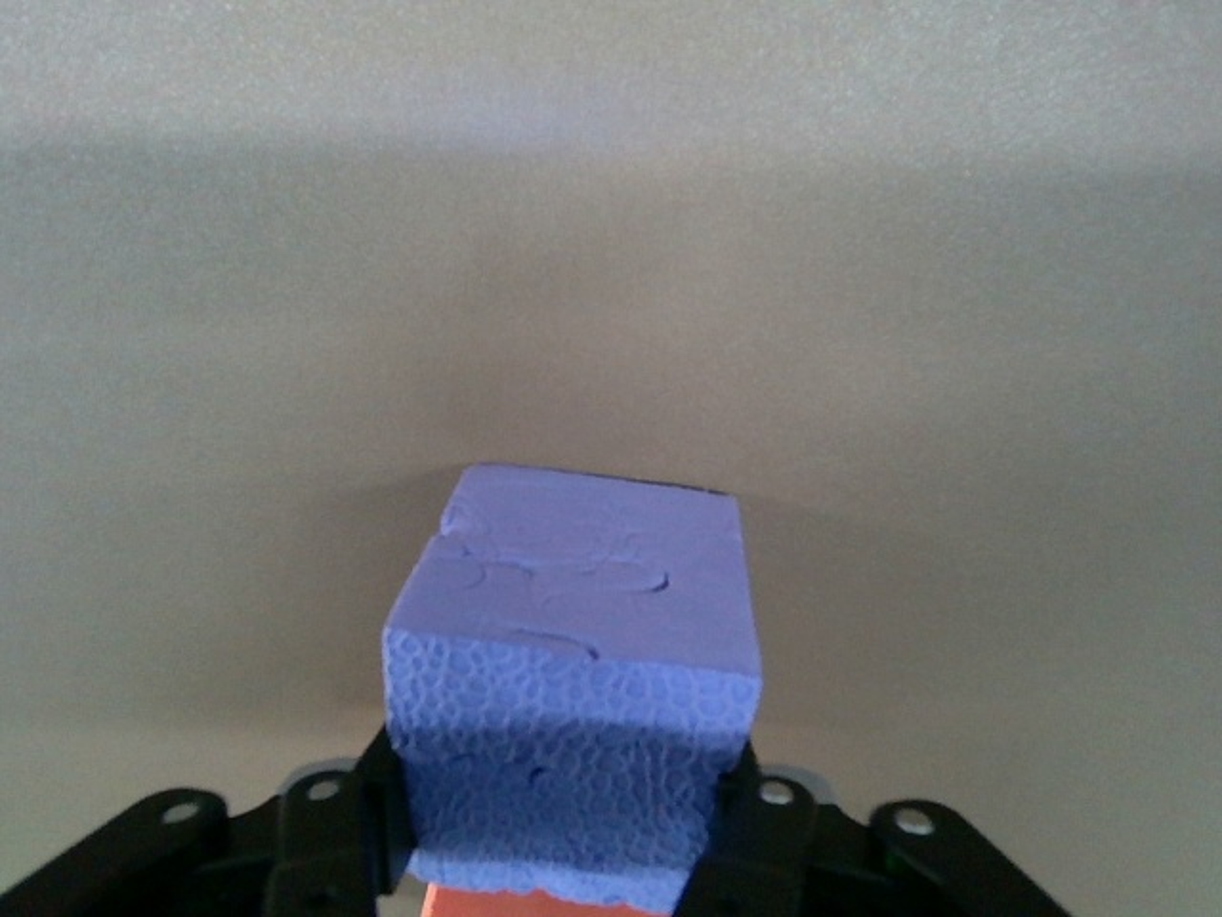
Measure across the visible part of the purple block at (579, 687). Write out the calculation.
Actual size ≈ 5.6 cm
Endpoints: (384, 665), (754, 708)
Apparent size = √((754 - 384)² + (708 - 665)²) = 372 px
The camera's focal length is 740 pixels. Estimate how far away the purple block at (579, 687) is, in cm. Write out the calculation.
Distance from the camera = focal length · actual size / apparent size = 740 · 5.6 / 372 = 11.1 cm
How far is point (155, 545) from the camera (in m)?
0.171
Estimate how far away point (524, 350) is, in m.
0.151
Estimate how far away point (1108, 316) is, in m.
0.146
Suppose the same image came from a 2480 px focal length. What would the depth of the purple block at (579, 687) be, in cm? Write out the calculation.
Distance from the camera = focal length · actual size / apparent size = 2480 · 5.6 / 372 = 37.3 cm
